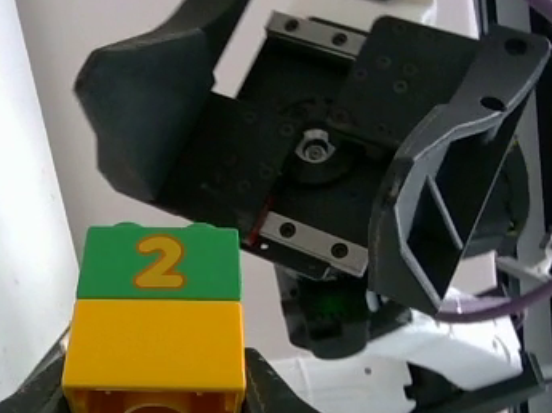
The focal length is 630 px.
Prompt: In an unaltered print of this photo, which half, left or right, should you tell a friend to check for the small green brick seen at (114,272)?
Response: left

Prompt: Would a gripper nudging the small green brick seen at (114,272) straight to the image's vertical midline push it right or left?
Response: right

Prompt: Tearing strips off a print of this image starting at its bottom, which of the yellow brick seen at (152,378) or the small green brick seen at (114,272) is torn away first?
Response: the yellow brick

